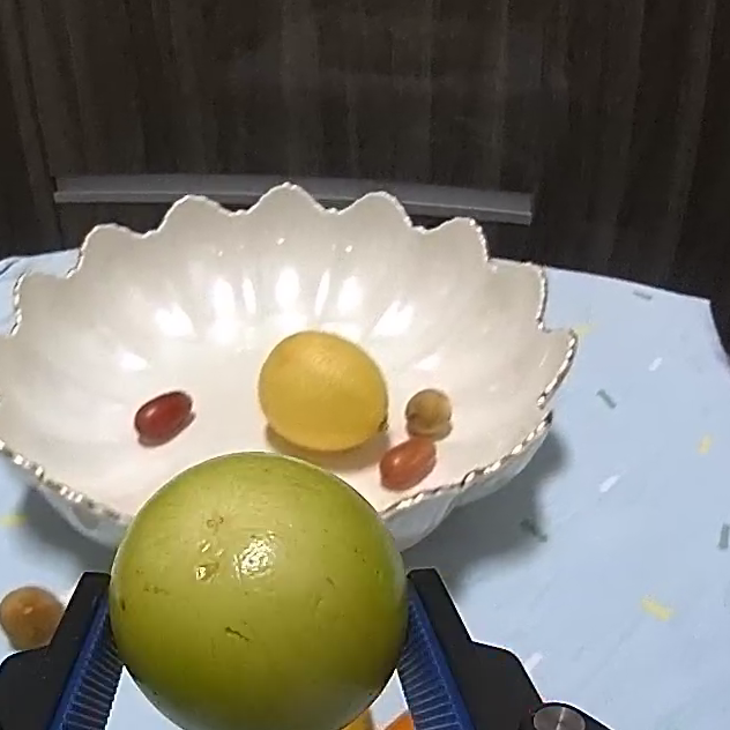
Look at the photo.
How wide should I open the fingers to get around the smooth round green fruit at (x=257, y=597) in centimeters? 4.4 centimetres.
Work out how far the smooth round green fruit at (x=257, y=597) is from the white scalloped bowl at (x=186, y=306). Report lengths in centimeters. 35.5 centimetres.
Along the viewing direction, how far away is the smooth round green fruit at (x=257, y=597) in centimeters? 8.8 centimetres.
